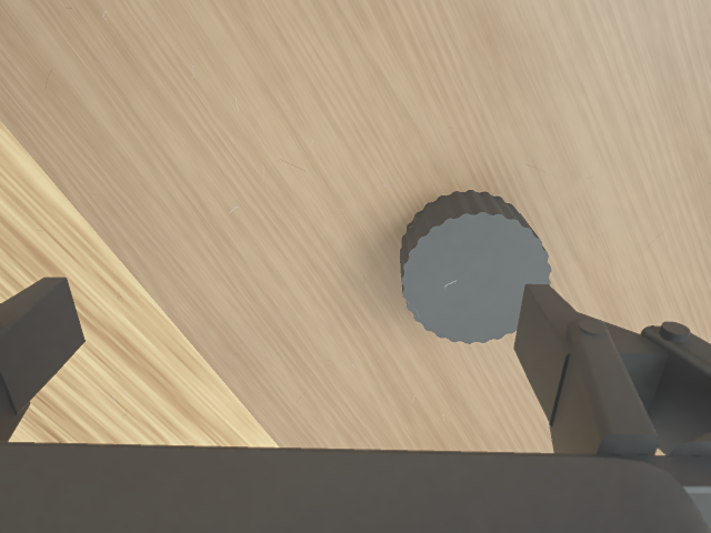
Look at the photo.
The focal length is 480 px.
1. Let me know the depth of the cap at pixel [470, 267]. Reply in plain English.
From the lens, the cap at pixel [470, 267] is about 18.4 cm away.
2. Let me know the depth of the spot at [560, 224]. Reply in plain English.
From the lens, the spot at [560, 224] is about 20.4 cm away.
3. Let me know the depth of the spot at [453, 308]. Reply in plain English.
From the lens, the spot at [453, 308] is about 19.2 cm away.
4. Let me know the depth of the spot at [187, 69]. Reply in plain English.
From the lens, the spot at [187, 69] is about 18.7 cm away.
